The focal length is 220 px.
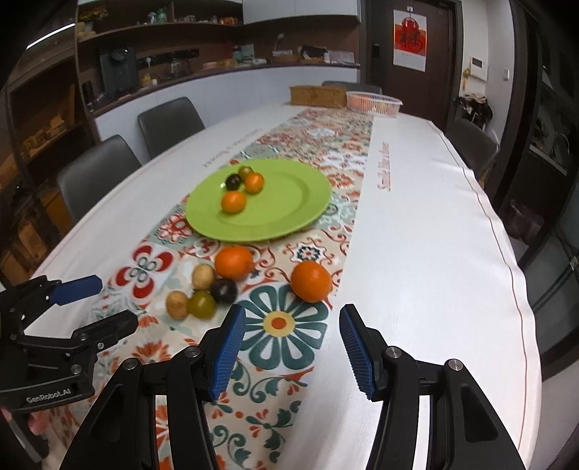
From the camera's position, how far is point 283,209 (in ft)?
1.022

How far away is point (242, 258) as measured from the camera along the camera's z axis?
0.712ft

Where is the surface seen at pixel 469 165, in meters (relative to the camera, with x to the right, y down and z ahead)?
(0.507, -0.238, 0.457)

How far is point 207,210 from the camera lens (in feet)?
1.018

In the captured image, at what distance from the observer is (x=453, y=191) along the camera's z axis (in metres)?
0.359

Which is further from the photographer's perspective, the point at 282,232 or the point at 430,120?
the point at 430,120

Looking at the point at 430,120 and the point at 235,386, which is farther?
the point at 430,120

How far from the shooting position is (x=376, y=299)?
213 mm

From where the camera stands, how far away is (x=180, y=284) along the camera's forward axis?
23.3 cm

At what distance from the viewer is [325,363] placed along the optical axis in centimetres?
17.1

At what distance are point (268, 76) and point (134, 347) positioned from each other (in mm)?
2202

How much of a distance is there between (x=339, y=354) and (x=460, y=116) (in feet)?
7.705

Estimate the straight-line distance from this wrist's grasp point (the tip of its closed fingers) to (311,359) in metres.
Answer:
0.076

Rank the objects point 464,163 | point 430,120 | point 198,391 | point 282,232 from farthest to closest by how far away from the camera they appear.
point 430,120 > point 464,163 > point 282,232 > point 198,391

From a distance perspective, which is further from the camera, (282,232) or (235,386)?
(282,232)

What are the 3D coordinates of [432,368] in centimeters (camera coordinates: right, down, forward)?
(5.7, 4.9, 6.8)

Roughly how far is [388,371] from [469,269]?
253mm

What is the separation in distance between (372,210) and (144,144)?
117.1 cm

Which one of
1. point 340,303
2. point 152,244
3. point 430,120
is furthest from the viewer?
point 430,120

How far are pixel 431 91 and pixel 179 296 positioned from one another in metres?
2.567

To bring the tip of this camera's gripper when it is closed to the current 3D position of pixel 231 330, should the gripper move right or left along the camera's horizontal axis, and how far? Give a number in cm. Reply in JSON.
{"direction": "left", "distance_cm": 3.0}

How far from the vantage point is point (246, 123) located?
27.48 inches

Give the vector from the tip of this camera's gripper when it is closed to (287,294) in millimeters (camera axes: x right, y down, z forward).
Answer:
(-7, 10, 92)

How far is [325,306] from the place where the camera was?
0.211m

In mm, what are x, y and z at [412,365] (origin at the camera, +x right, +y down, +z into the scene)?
(45, 44, 67)

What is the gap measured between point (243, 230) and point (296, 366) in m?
0.171

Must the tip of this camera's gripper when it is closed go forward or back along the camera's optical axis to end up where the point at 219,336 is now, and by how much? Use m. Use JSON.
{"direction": "back", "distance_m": 0.040}
